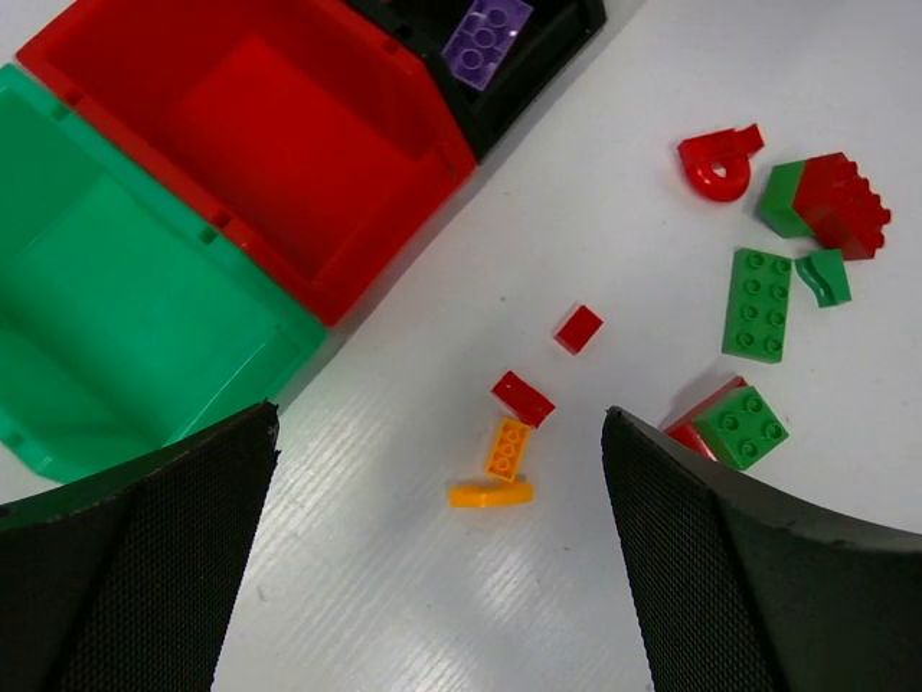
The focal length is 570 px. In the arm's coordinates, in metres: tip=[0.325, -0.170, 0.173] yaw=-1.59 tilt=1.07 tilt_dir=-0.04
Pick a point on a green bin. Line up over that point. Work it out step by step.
Green bin: pixel (131, 319)
Going straight down, the gripper lands at: (438, 439)
Error right in the image ≈ -0.171 m
Error up in the image ≈ 0.063 m
Image right, in the arm's axes = (cos(yaw), sin(yaw)) = (cos(-1.59), sin(-1.59)) = (-0.019, -1.000)
Image up, in the arm's axes = (-sin(yaw), cos(yaw)) = (1.000, -0.019)
Move = error right × image right + error up × image up = -0.171 × (-0.019, -1.000) + 0.063 × (1.000, -0.019) = (0.066, 0.170) m
New position = tip + move = (0.325, -0.170) + (0.066, 0.170) = (0.391, 0.000) m
Length of the move = √(0.066² + 0.170²) = 0.182 m
Lined up before the move (within 0.02 m)? 0.182 ≥ 0.02, so no
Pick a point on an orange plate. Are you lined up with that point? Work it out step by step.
Orange plate: pixel (507, 449)
Going straight down, the gripper lands at: (438, 439)
Error right in the image ≈ 0.038 m
Error up in the image ≈ -0.005 m
Image right, in the arm's axes = (cos(yaw), sin(yaw)) = (cos(-1.59), sin(-1.59)) = (-0.019, -1.000)
Image up, in the arm's axes = (-sin(yaw), cos(yaw)) = (1.000, -0.019)
Move = error right × image right + error up × image up = 0.038 × (-0.019, -1.000) + (-0.005) × (1.000, -0.019) = (-0.006, -0.038) m
New position = tip + move = (0.325, -0.170) + (-0.006, -0.038) = (0.319, -0.208) m
Length of the move = √((-0.006)² + (-0.038)²) = 0.038 m
Lined up (within 0.02 m)? 0.038 ≥ 0.02, so no
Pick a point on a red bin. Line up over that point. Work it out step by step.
Red bin: pixel (290, 144)
Going straight down, the gripper lands at: (438, 439)
Error right in the image ≈ -0.090 m
Error up in the image ≈ 0.169 m
Image right, in the arm's axes = (cos(yaw), sin(yaw)) = (cos(-1.59), sin(-1.59)) = (-0.019, -1.000)
Image up, in the arm's axes = (-sin(yaw), cos(yaw)) = (1.000, -0.019)
Move = error right × image right + error up × image up = -0.090 × (-0.019, -1.000) + 0.169 × (1.000, -0.019) = (0.171, 0.087) m
New position = tip + move = (0.325, -0.170) + (0.171, 0.087) = (0.496, -0.083) m
Length of the move = √(0.171² + 0.087²) = 0.192 m
Lined up before the move (within 0.02 m)? 0.192 ≥ 0.02, so no
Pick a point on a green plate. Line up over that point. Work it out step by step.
Green plate: pixel (759, 303)
Going straight down, the gripper lands at: (438, 439)
Error right in the image ≈ 0.186 m
Error up in the image ≈ 0.080 m
Image right, in the arm's axes = (cos(yaw), sin(yaw)) = (cos(-1.59), sin(-1.59)) = (-0.019, -1.000)
Image up, in the arm's axes = (-sin(yaw), cos(yaw)) = (1.000, -0.019)
Move = error right × image right + error up × image up = 0.186 × (-0.019, -1.000) + 0.080 × (1.000, -0.019) = (0.076, -0.188) m
New position = tip + move = (0.325, -0.170) + (0.076, -0.188) = (0.401, -0.358) m
Length of the move = √(0.076² + (-0.188)²) = 0.203 m
Lined up before the move (within 0.02 m)? 0.203 ≥ 0.02, so no
